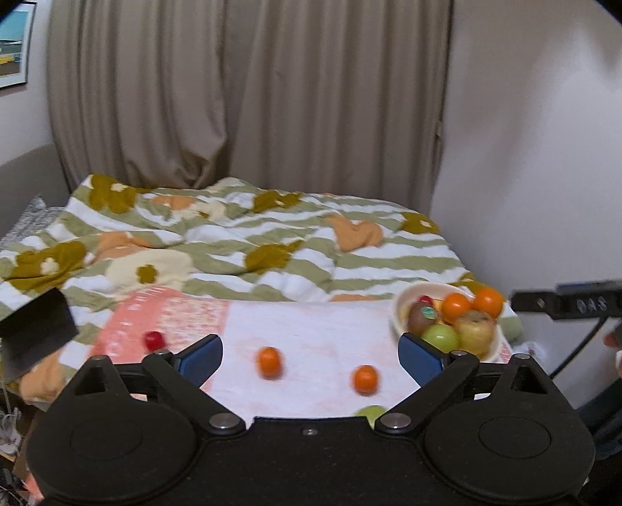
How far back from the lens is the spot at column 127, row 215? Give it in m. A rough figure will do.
around 0.93 m
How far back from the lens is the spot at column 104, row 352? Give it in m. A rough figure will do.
around 0.33 m
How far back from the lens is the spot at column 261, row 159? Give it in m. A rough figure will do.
around 1.43 m
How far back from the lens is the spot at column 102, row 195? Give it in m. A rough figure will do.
around 0.93 m
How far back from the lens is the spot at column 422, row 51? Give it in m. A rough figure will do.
around 1.09 m
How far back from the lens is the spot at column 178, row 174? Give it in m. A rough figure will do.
around 1.33 m
